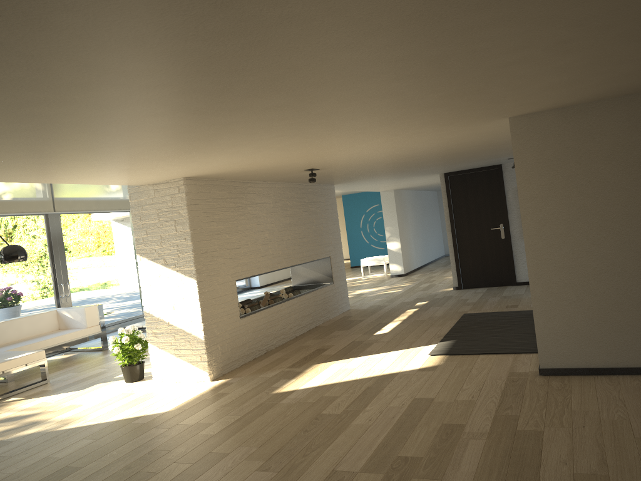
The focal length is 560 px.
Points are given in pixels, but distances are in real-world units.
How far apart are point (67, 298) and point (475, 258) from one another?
6.56 meters

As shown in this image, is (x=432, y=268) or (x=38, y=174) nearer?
(x=38, y=174)

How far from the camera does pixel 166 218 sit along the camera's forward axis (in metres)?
5.35

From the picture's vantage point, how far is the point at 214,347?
5375 millimetres

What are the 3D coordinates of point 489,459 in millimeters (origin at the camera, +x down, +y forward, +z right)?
(1182, 2903, 882)

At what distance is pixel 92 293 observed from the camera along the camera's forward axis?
30.4 feet

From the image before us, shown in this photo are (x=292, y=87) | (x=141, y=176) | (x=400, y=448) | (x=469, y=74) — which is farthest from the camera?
(x=141, y=176)

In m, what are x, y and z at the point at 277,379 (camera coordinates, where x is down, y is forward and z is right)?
(1.33, 5.02, -0.39)

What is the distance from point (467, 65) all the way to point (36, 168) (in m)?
2.87

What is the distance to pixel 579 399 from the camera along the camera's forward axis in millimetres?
3591

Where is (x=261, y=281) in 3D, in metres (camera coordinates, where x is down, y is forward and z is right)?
(1.22, 14.03, -1.48)

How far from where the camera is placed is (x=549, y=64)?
105 inches

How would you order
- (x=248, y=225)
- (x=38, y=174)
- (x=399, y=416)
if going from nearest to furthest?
(x=399, y=416), (x=38, y=174), (x=248, y=225)

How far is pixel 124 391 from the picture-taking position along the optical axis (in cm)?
531

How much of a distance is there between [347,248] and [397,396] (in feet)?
54.5

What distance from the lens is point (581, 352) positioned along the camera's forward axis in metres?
4.05

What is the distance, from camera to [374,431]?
11.5ft

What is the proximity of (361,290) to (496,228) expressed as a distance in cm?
308

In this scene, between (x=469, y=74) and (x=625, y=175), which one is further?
(x=625, y=175)

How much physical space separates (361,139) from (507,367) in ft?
7.15

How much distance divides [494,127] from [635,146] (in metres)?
1.09

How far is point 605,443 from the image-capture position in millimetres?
2912

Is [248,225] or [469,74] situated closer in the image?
[469,74]
